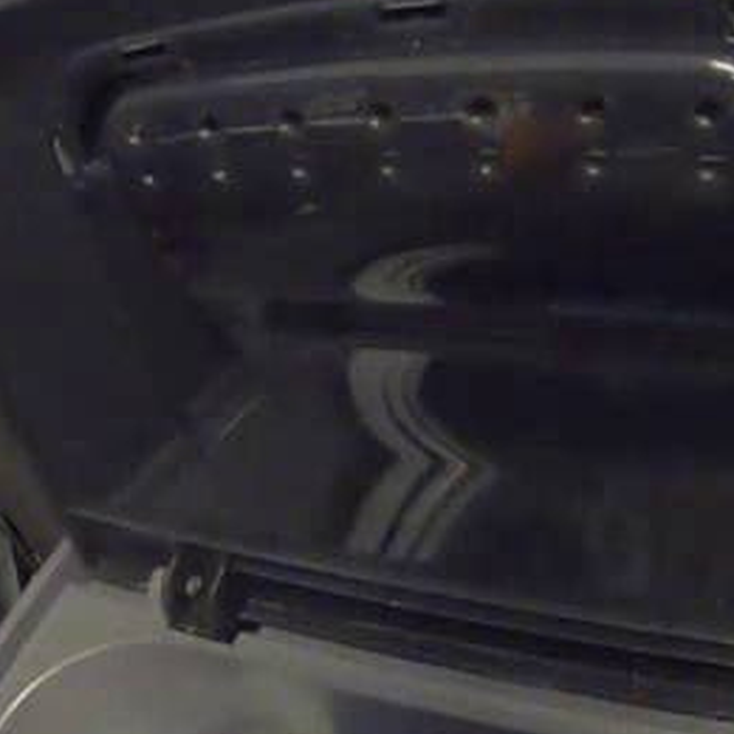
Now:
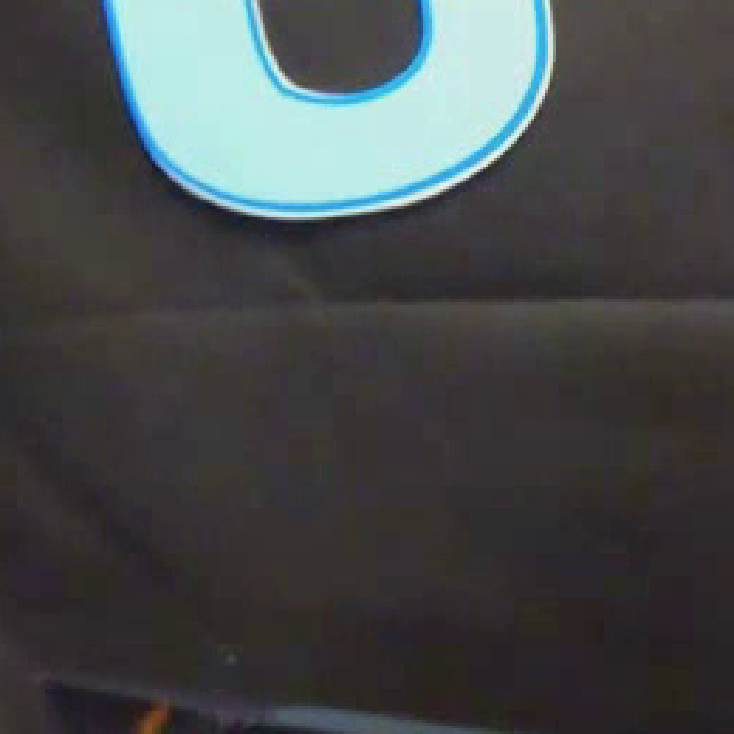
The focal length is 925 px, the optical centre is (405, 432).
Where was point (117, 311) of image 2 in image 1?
out of view
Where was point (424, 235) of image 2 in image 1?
out of view
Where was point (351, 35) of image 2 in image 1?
out of view
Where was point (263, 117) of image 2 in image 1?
out of view
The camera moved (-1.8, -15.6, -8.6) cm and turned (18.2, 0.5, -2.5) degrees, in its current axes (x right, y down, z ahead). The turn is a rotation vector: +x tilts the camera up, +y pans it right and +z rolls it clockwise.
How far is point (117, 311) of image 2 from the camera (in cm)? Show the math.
In image 1: out of view, so can't triangulate
Depth by eye ≈ 63.1 cm
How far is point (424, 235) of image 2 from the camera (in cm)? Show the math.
In image 1: out of view, so can't triangulate
Depth by eye ≈ 53.1 cm
